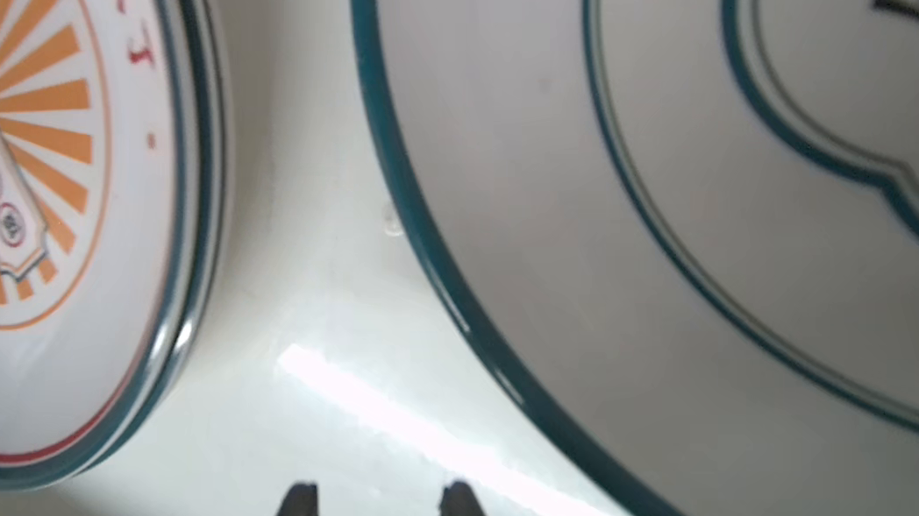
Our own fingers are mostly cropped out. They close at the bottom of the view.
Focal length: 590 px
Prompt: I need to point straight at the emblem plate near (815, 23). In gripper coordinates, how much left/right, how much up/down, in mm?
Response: 58 millimetres right and 69 millimetres up

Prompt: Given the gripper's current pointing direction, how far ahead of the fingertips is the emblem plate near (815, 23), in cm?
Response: 1.5 centimetres

